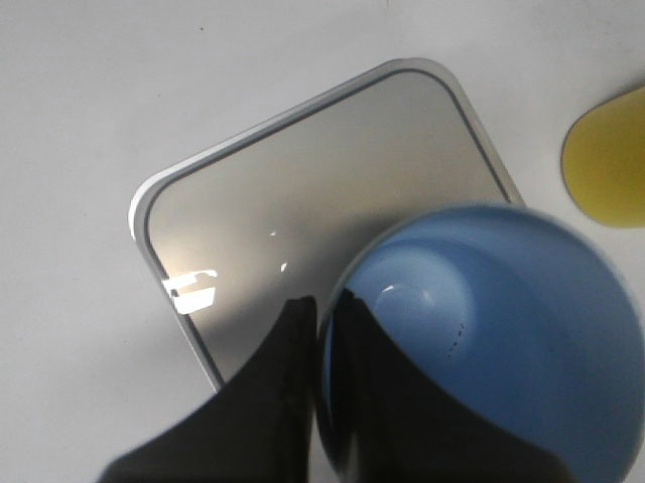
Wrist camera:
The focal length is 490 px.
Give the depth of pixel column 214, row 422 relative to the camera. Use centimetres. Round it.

It's about 7 centimetres away.

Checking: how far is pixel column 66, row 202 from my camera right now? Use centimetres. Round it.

The depth is 21 centimetres.

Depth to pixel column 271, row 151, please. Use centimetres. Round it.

Close to 19 centimetres.

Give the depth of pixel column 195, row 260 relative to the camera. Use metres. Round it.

It's 0.18 metres away.

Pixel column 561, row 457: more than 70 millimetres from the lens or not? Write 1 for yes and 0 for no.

1

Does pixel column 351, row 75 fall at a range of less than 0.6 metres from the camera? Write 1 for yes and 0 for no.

1

